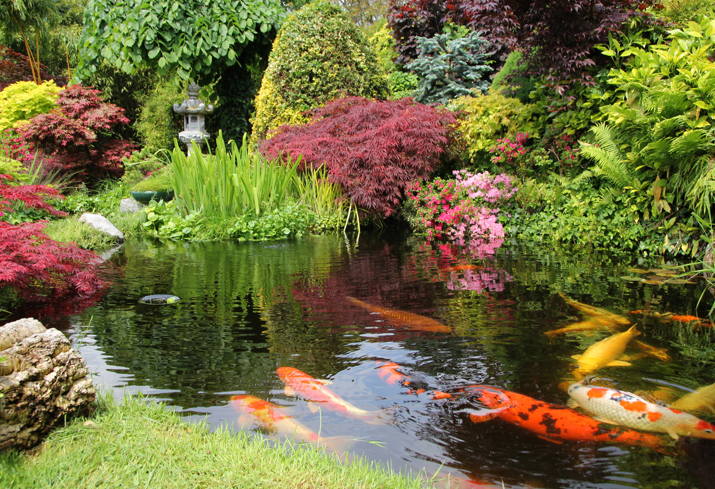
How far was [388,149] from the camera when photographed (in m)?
7.56

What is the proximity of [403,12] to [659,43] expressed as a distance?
25.7 ft

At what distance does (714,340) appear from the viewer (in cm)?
292

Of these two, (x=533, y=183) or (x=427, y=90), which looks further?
(x=427, y=90)

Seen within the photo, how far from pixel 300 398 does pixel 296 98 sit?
28.4 ft

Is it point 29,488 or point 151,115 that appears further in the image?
point 151,115

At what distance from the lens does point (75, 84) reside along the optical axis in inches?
467

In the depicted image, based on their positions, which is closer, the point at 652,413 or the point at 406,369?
the point at 652,413

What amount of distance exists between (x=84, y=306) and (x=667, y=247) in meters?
5.79

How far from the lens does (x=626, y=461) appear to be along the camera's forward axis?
1.77m

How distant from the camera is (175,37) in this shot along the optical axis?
1102 cm

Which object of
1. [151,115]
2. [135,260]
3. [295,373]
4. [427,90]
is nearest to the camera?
[295,373]

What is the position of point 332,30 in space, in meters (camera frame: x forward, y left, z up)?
(9.96, 0.52, 4.51)

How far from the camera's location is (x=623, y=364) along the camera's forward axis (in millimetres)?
2580

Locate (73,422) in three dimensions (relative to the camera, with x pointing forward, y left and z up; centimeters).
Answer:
(191, 115, -72)

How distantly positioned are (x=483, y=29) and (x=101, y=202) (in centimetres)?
776

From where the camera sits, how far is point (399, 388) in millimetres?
2381

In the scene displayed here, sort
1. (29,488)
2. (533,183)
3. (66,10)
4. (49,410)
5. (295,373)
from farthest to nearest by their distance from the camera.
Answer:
1. (66,10)
2. (533,183)
3. (295,373)
4. (49,410)
5. (29,488)

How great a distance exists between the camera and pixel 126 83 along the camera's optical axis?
1530 centimetres

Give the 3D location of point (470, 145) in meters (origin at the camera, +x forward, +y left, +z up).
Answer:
(7.61, -1.83, 1.60)

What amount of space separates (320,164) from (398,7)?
23.0ft

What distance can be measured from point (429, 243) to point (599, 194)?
234cm

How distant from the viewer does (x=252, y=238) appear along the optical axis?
725cm
